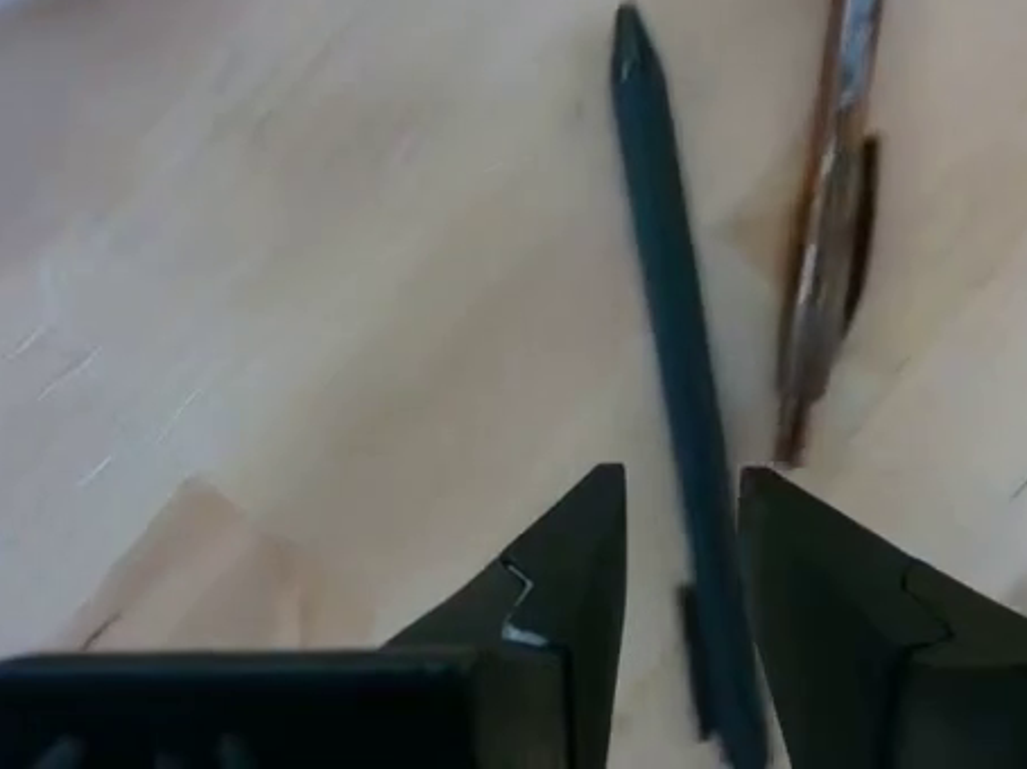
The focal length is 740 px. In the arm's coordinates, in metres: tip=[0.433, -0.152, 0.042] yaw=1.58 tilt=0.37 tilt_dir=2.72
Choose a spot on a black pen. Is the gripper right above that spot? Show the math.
Black pen: pixel (675, 363)
Spot straight below the gripper: (651, 473)
Offset right in the picture ~ 0.003 m
Offset up in the picture ~ 0.020 m
Picture right, in the arm's axes = (cos(yaw), sin(yaw)) = (cos(1.58), sin(1.58)) = (-0.009, 1.000)
Picture up, in the arm's axes = (-sin(yaw), cos(yaw)) = (-1.000, -0.009)
Move = offset right * picture right + offset up * picture up = 0.003 * (-0.009, 1.000) + 0.020 * (-1.000, -0.009) = (-0.020, 0.003) m
Target = tip + move = (0.433, -0.152) + (-0.020, 0.003) = (0.413, -0.149) m
Distance to move = sqrt((-0.020)**2 + 0.003**2) = 0.02022 m
Lined up (within 0.02 m)? 0.02022 >= 0.02, so no
